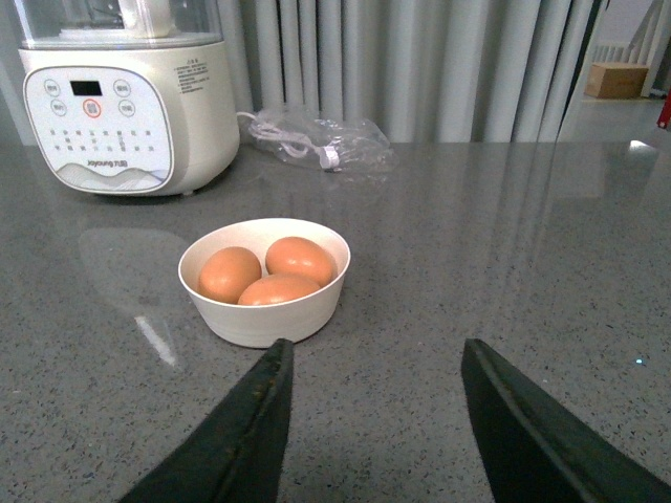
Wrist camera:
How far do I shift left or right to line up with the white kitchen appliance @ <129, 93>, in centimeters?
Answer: 21.4 centimeters to the left
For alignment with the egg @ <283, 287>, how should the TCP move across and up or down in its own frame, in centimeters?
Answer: 4.2 centimeters to the left, then 7.9 centimeters down
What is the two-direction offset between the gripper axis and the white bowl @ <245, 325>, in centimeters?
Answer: 6.3 centimeters to the left, then 9.4 centimeters down
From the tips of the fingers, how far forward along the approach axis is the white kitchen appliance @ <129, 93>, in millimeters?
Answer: Approximately 358 millimeters
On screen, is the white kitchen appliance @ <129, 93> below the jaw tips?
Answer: No
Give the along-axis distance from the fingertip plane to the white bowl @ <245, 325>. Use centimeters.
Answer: Approximately 12.3 centimeters
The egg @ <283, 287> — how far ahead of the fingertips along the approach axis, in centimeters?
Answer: Approximately 14.3 centimeters
